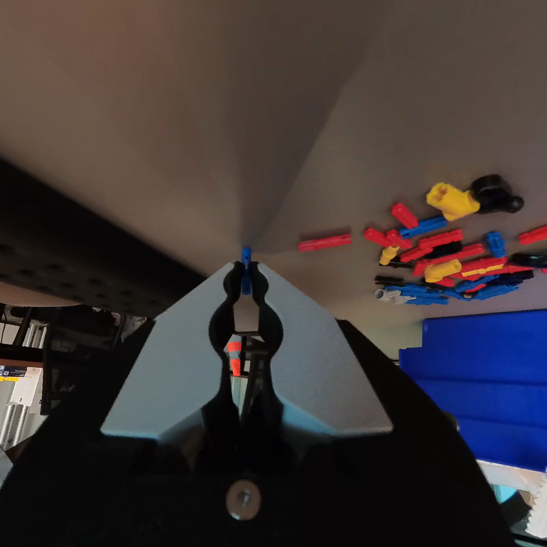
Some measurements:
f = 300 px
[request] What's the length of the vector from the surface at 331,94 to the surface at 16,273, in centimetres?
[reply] Around 17.2 centimetres
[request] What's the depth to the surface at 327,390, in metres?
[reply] Around 0.072 metres
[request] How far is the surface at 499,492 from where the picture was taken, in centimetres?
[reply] Around 208.4 centimetres
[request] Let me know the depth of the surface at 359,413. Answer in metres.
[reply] Around 0.067 metres
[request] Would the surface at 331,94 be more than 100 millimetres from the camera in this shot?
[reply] No
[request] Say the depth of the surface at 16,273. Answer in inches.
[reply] Around 5.8 inches
